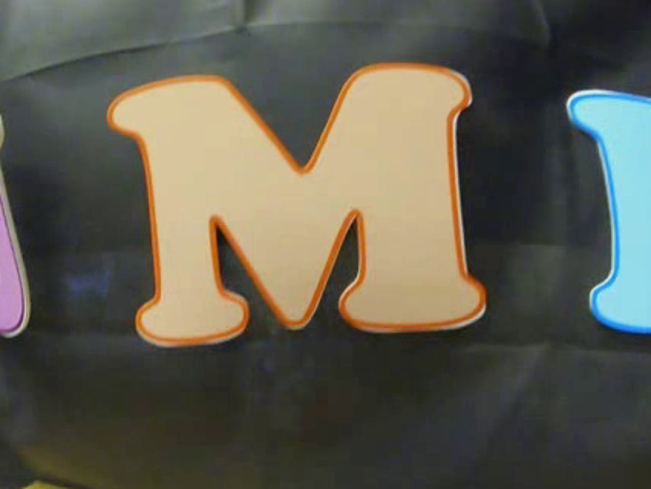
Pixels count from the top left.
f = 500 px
point <3, 177> camera depth: 19.7 in
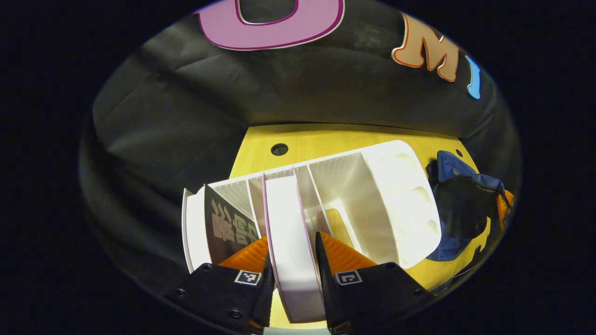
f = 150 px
the dark book @ <228, 223> camera depth: 5.5 in
